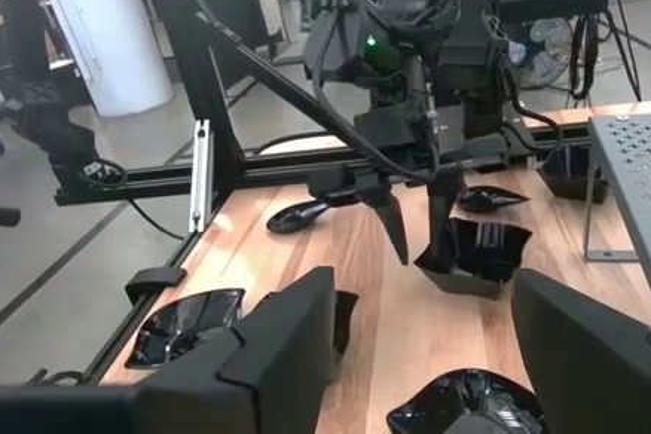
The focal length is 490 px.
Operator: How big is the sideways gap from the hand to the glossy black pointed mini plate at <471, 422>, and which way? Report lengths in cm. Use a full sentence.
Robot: For the fingers to line up with the glossy black pointed mini plate at <471, 422>, the hand should shift 4.5 cm to the right.
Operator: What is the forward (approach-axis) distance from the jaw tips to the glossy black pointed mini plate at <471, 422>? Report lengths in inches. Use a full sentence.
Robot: Counting only the direction the gripper points, the glossy black pointed mini plate at <471, 422> is ahead of the jaw tips by 5.3 in.
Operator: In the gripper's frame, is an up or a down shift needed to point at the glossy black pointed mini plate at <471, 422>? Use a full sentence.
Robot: To aim directly at the glossy black pointed mini plate at <471, 422>, the end effector must shift, in its own frame, down.
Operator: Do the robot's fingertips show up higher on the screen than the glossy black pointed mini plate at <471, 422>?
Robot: Yes.
